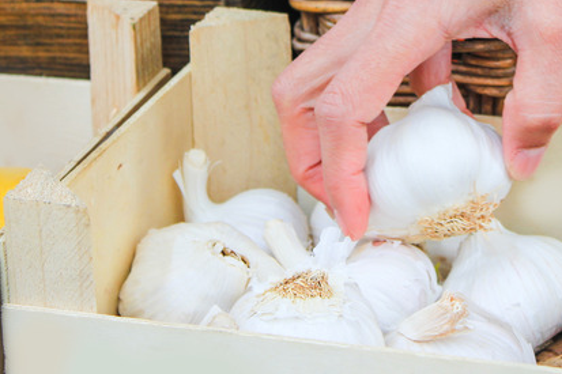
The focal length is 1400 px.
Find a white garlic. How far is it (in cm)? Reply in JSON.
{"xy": [191, 272], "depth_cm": 57.7}
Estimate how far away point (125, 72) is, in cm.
65.6
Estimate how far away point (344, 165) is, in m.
0.549
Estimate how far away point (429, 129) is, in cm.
56.8
